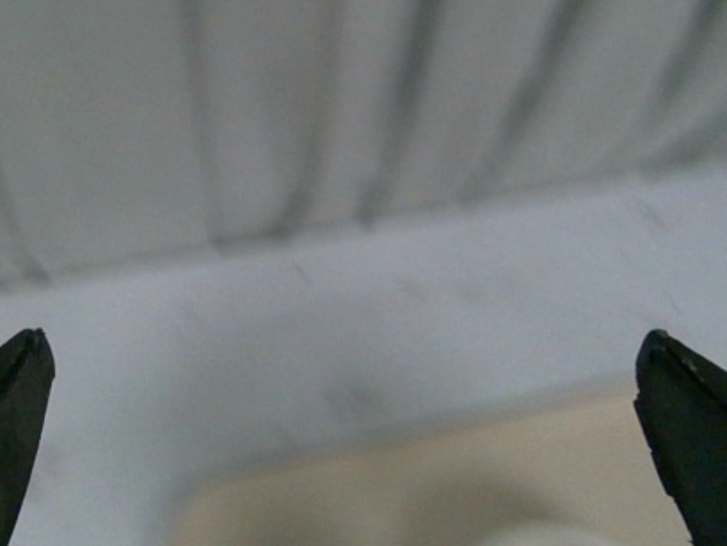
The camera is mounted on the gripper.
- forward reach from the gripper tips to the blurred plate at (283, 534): 13.3 centimetres
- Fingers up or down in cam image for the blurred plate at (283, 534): Down
